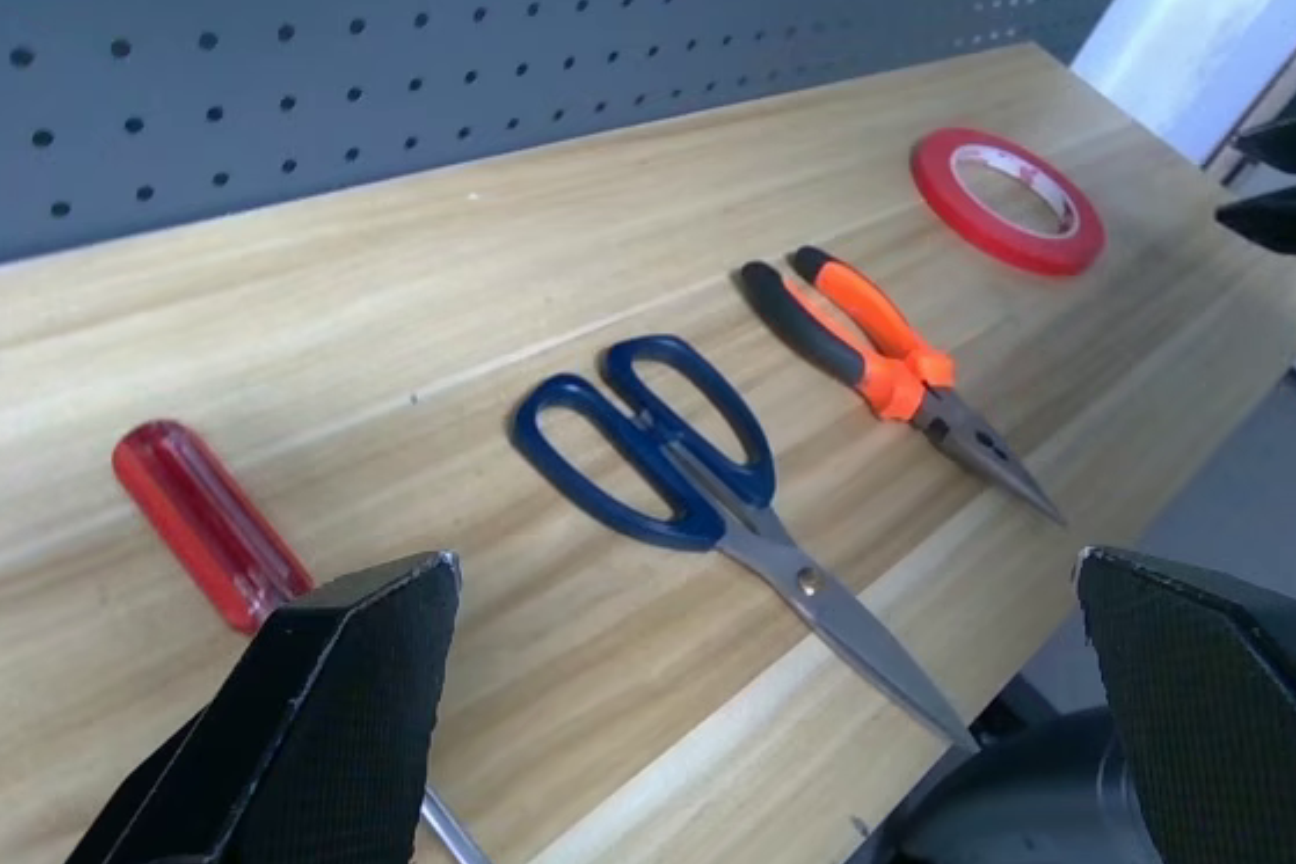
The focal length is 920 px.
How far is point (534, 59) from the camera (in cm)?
35.6
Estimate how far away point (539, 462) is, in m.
0.293
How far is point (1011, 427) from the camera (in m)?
0.392
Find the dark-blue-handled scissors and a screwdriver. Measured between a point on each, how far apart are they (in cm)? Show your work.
Dark-blue-handled scissors: at (719, 499), depth ≈ 31.0 cm
Screwdriver: at (188, 496), depth ≈ 23.2 cm
Difference across the image ≈ 13.9 cm
Depth difference = 31.0 − 23.2 = 7.8 cm
Distance = √(difference across the image² + depth difference²) = √(13.9² + 7.8²) = 15.9 cm
